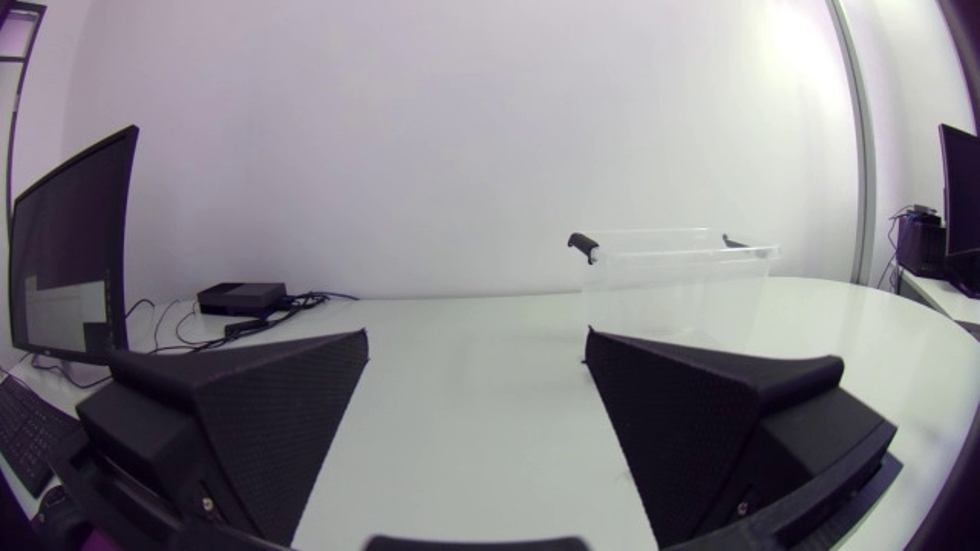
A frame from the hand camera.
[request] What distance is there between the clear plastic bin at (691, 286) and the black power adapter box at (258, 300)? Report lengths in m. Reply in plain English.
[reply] It's about 0.820 m.
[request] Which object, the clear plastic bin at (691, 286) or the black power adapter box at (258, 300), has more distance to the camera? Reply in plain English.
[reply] That would be the black power adapter box.
